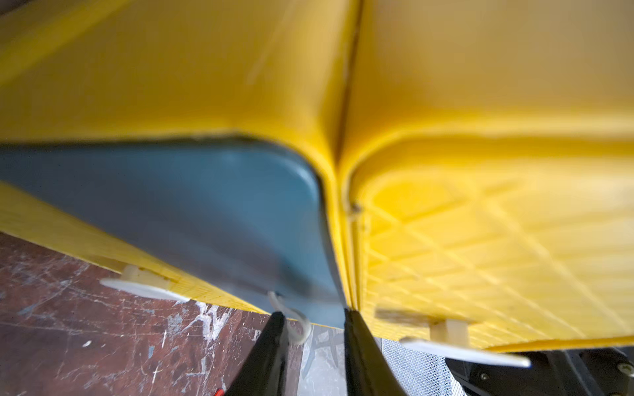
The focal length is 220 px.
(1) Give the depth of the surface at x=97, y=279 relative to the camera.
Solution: 0.13 m
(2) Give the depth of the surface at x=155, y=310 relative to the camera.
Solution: 0.17 m
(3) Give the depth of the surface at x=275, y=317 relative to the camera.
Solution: 0.09 m
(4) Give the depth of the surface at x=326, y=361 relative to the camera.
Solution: 0.65 m
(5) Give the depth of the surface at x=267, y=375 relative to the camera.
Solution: 0.06 m
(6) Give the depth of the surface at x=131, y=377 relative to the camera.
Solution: 0.16 m
